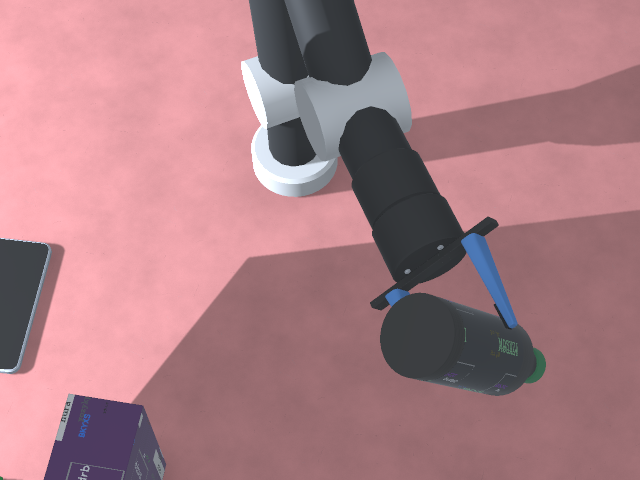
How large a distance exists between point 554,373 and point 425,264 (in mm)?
346

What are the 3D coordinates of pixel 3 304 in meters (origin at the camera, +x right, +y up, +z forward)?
(-0.334, -0.068, 1.302)

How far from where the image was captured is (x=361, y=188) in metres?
1.00

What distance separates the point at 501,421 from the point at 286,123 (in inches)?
14.72

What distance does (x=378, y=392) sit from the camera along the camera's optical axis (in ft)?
4.12

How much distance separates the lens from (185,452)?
48.35 inches

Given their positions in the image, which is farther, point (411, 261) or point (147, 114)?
point (147, 114)

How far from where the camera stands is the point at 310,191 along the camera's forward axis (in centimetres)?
136.1

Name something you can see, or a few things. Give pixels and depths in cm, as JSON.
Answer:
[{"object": "bottle", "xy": [457, 346], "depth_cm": 85.8}]

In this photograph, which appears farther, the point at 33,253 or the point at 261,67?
the point at 33,253

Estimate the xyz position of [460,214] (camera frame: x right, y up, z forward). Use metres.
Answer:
(0.154, 0.028, 1.355)

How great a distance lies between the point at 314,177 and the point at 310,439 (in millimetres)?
289

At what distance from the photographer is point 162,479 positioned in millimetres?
1214

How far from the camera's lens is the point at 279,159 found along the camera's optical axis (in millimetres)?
1344

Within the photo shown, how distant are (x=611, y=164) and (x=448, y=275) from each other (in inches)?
9.22

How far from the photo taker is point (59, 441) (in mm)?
1067

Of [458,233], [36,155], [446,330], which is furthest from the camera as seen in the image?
[36,155]

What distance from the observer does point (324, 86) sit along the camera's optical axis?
102.6 centimetres
